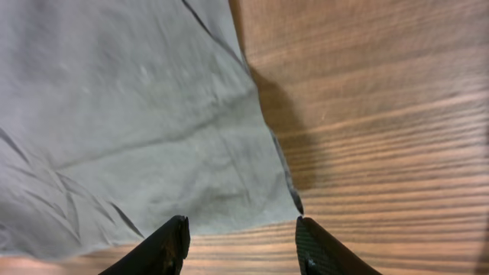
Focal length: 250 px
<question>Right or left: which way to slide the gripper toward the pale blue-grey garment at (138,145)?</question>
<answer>left</answer>
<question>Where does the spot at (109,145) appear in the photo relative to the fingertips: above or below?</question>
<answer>above</answer>
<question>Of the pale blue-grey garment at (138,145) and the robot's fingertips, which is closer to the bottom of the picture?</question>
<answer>the robot's fingertips</answer>
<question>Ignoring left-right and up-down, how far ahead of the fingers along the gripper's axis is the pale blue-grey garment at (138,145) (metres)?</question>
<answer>0.105 metres</answer>
